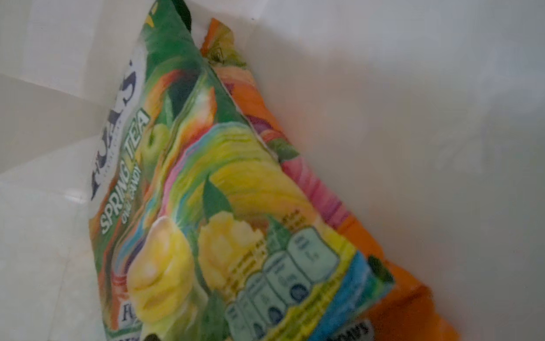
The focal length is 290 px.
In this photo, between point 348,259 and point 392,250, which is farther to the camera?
point 392,250

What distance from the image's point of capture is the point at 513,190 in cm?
9.4

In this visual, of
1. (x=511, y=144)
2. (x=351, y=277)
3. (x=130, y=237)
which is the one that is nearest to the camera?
(x=351, y=277)

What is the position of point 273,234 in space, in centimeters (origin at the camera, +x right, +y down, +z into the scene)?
(0.0, 1.7, 8.2)

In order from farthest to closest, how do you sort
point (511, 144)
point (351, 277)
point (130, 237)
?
point (130, 237) > point (511, 144) > point (351, 277)

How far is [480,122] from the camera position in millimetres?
99

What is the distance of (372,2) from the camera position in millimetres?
121

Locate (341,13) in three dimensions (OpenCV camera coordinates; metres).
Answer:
(0.028, -0.060, 0.128)

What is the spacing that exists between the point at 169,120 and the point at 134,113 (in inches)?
1.17

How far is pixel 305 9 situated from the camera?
0.138 meters

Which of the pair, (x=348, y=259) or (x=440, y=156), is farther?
(x=440, y=156)

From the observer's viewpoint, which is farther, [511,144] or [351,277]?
[511,144]

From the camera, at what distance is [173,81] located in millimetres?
117

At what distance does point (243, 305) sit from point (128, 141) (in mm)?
93

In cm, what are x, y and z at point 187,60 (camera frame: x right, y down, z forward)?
(-3.5, -4.1, 11.6)

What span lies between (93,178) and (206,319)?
0.115m

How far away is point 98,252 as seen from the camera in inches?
5.47

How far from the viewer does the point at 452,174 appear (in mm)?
103

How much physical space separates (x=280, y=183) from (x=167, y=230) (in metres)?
0.047

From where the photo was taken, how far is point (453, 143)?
103 millimetres

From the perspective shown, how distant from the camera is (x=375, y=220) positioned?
4.59 inches

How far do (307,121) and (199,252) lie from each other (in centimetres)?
7.4
